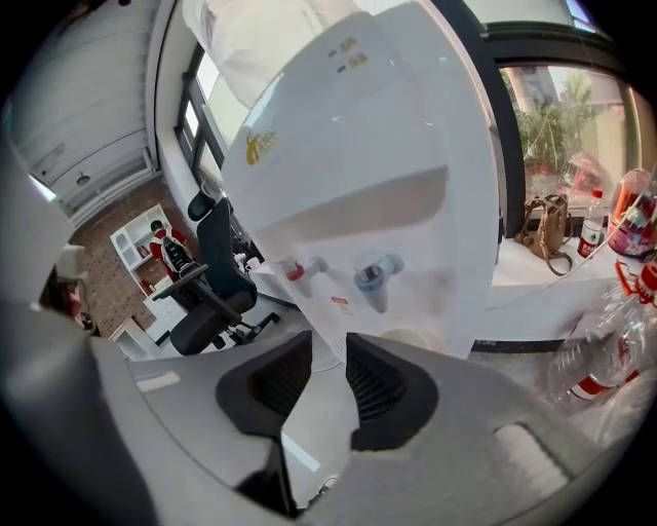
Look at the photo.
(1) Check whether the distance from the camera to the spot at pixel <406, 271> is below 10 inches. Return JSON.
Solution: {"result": true}
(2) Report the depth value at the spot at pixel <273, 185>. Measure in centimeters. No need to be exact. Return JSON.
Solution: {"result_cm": 13}
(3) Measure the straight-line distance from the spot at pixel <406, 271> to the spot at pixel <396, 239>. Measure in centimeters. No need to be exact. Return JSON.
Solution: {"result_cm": 4}
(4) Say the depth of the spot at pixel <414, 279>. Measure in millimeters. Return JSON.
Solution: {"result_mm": 151}
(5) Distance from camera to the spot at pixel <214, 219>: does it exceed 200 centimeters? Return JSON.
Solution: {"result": false}
